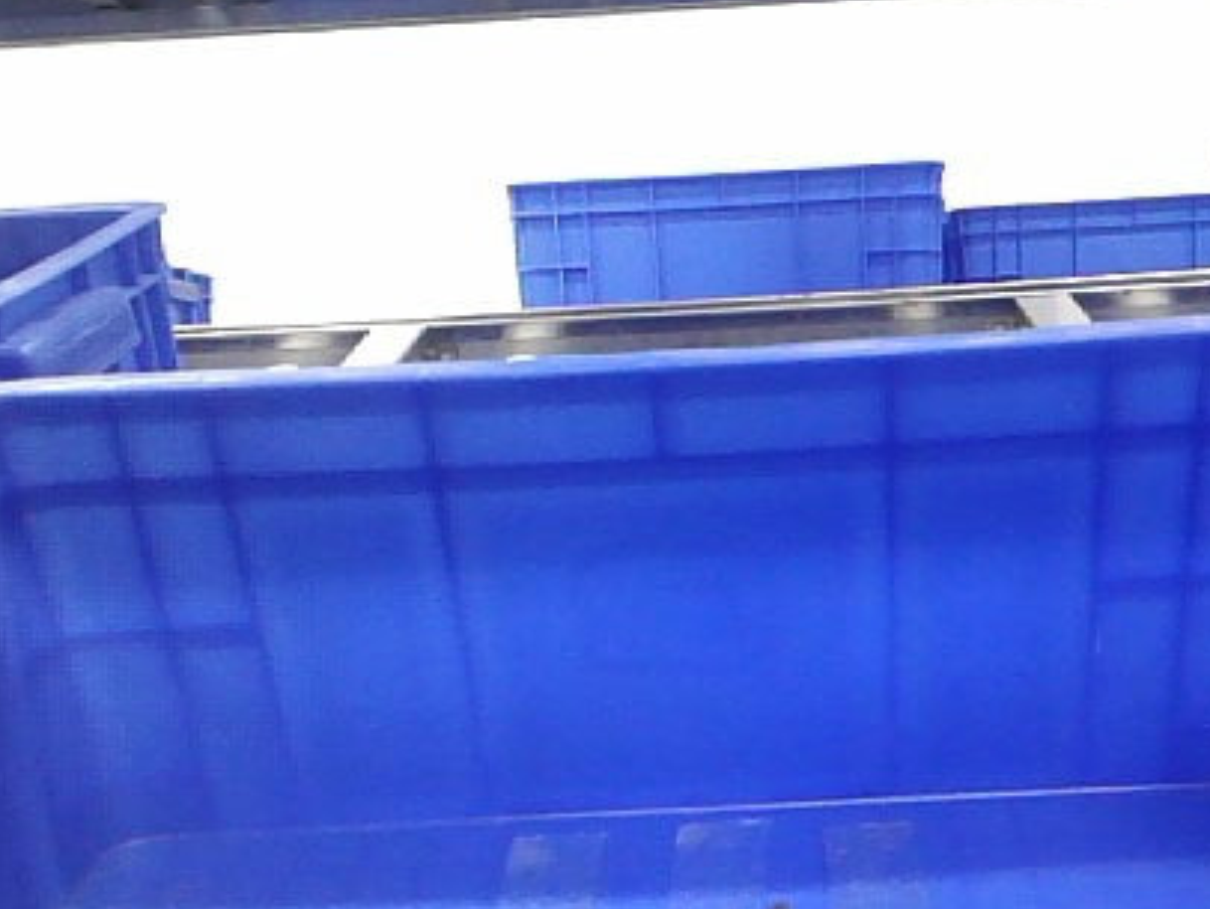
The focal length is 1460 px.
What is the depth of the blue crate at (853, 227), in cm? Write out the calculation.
Real size ≈ 43.1 cm
Edges: (516, 246), (942, 223)
Size in pixels = sqrt((942 - 516)^2 + (246 - 223)^2) = 427 px
Distance = focal length * real size / size in pixels = 1460 * 43.1 / 427 = 147.4 cm
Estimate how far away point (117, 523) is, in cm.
45.8
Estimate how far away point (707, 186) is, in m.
1.478
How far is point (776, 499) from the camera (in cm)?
45.3
